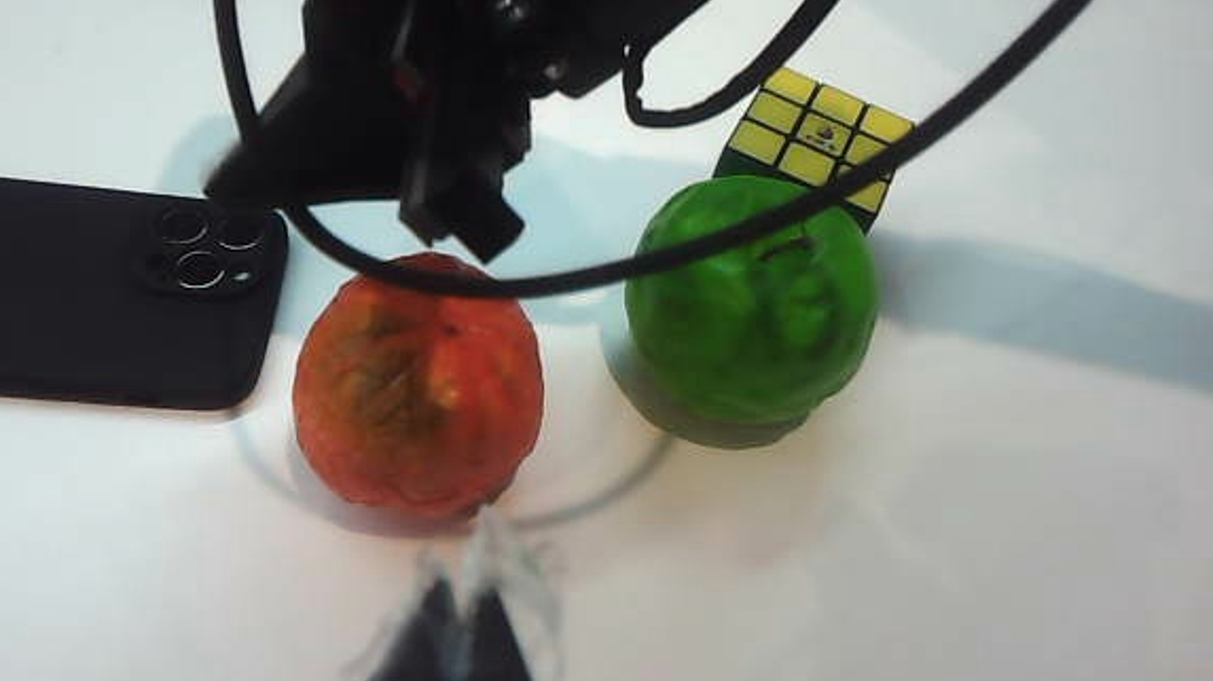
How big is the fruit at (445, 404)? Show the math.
Physical span ≈ 6.9 cm
Edges: (295, 381), (541, 420)
Apparent span = √((541 - 295)² + (420 - 381)²) = 249 px
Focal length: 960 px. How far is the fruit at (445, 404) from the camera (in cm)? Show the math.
Distance from the camera = focal length × physical span / apparent span = 960 × 6.9 / 249 = 26.6 cm
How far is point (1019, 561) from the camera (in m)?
0.316
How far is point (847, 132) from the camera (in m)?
0.349
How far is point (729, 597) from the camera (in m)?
0.293
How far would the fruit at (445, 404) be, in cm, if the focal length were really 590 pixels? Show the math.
Distance from the camera = focal length × physical span / apparent span = 590 × 6.9 / 249 = 16.3 cm
